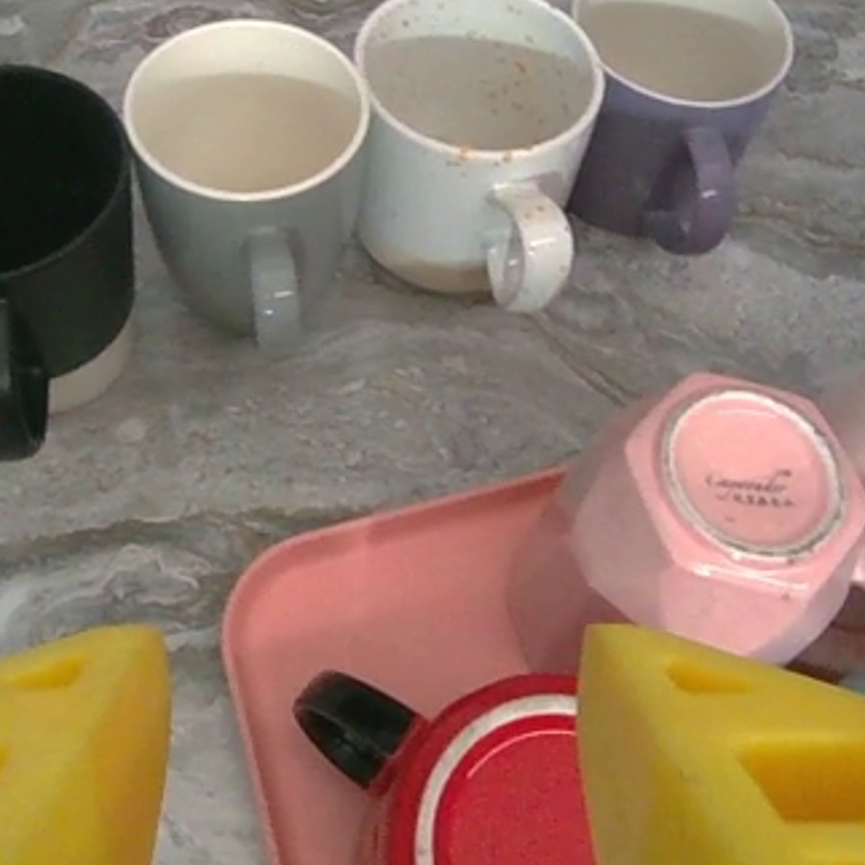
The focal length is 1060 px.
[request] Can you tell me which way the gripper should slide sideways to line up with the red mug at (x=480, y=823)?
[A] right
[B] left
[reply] [A] right
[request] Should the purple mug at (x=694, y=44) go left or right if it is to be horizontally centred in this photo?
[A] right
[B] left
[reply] [B] left
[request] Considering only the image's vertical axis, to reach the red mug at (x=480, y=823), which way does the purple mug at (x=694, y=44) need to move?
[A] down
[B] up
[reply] [A] down
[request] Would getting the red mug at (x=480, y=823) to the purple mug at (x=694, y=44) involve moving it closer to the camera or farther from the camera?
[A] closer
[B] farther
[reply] [B] farther
